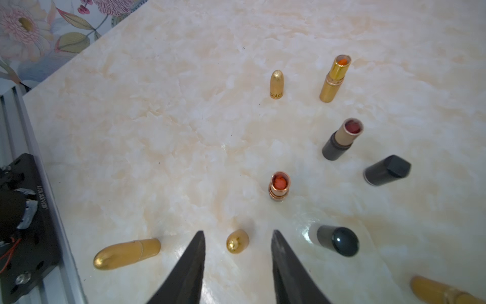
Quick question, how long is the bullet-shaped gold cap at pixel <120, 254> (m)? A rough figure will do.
0.07 metres

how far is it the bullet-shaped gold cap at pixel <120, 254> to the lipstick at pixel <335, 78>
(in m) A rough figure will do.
0.27 metres

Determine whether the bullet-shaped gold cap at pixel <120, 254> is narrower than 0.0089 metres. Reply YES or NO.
NO

